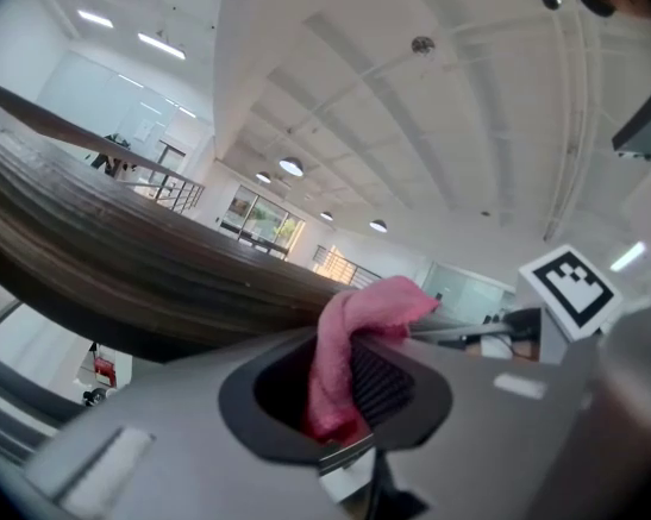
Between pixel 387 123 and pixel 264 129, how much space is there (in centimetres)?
370.3

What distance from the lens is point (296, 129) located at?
12.902 ft

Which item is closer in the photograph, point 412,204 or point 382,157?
point 382,157

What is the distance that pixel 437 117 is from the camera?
6.731 feet

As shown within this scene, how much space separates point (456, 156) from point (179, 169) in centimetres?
820.1

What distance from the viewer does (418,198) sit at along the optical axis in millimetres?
4973

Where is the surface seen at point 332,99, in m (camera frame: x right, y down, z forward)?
(0.141, -3.116, 2.671)

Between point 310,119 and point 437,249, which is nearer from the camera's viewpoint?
point 310,119

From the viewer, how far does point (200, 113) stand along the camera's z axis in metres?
2.68

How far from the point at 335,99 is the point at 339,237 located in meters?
6.01

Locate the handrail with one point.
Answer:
(123, 254)

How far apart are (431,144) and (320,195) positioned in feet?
17.36

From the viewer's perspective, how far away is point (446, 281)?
18.416 feet

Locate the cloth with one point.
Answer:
(335,346)

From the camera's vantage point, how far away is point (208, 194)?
5.74m

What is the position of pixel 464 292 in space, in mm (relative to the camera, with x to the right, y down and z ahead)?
(4613, 1180, 5102)

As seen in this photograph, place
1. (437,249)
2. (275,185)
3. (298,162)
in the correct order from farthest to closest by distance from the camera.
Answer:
(275,185), (437,249), (298,162)

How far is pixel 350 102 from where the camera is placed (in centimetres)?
260.9

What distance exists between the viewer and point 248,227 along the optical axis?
22.898 feet
